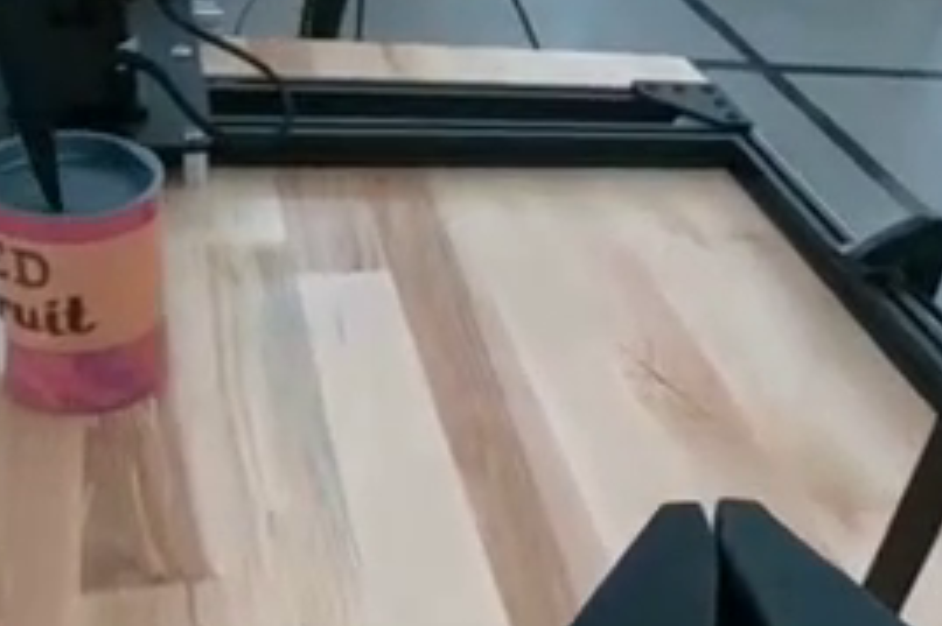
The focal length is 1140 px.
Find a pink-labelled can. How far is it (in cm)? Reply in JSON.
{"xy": [71, 264], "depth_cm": 38.5}
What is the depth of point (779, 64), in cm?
342.0
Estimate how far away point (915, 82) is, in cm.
349.1
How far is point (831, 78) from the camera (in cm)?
338.9
